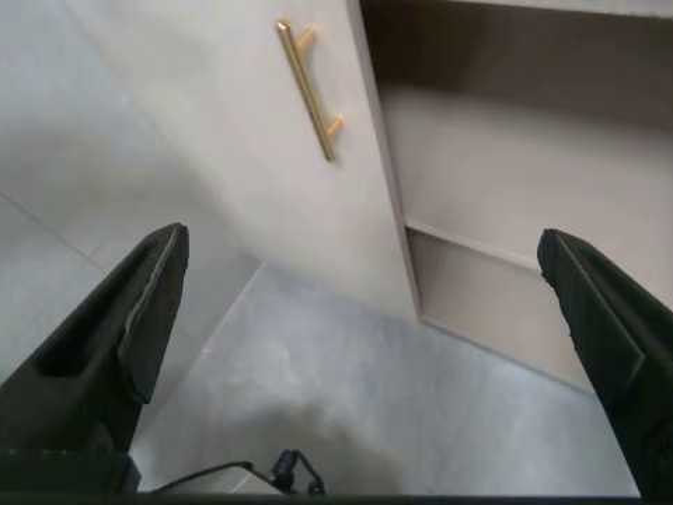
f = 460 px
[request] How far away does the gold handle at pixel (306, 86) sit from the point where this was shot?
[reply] ~37.5 cm
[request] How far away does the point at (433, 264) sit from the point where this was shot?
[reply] ~84.9 cm
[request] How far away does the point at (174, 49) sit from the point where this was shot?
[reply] ~47.0 cm
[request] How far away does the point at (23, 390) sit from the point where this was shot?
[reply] ~7.2 cm
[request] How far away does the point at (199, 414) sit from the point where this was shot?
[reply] ~94.8 cm
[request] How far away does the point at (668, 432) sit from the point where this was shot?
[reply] ~7.8 cm
